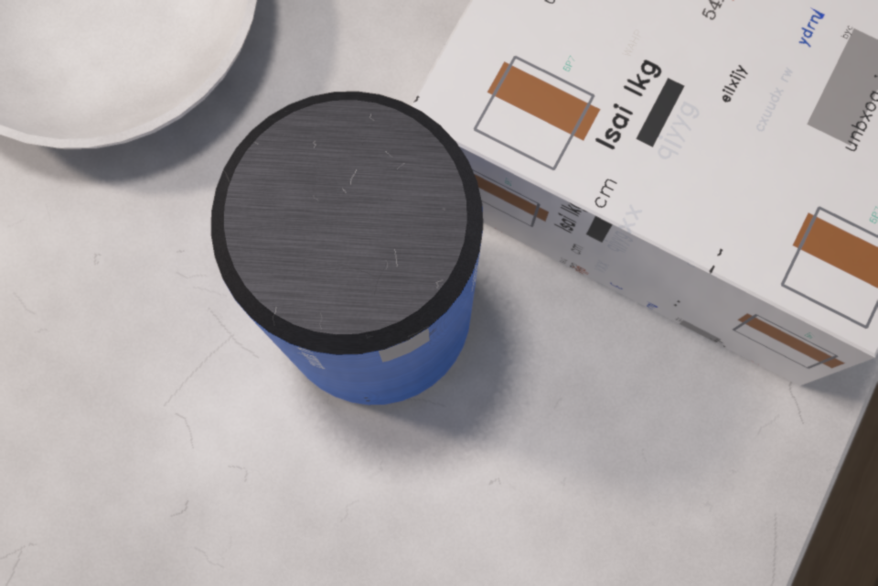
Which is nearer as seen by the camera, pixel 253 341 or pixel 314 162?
pixel 314 162

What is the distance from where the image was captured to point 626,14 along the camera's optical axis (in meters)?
0.32

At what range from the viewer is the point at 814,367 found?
13.38 inches

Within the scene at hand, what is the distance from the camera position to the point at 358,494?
0.36 metres

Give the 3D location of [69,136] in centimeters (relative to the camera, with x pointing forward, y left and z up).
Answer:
(36.4, 12.6, 5.3)

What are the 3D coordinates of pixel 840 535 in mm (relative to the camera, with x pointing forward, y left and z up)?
(1189, -448, -269)

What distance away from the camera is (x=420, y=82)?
39.1cm

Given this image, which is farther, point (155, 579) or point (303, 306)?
point (155, 579)

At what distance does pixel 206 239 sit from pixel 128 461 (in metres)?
0.08

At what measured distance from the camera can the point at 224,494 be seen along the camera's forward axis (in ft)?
1.18

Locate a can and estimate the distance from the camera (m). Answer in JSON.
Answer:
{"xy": [353, 242], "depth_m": 0.253}

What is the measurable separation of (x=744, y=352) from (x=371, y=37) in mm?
175

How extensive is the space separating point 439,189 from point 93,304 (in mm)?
172

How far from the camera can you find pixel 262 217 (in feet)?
0.83

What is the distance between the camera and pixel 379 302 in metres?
0.25

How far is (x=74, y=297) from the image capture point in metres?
0.38

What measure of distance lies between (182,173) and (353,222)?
0.497ft
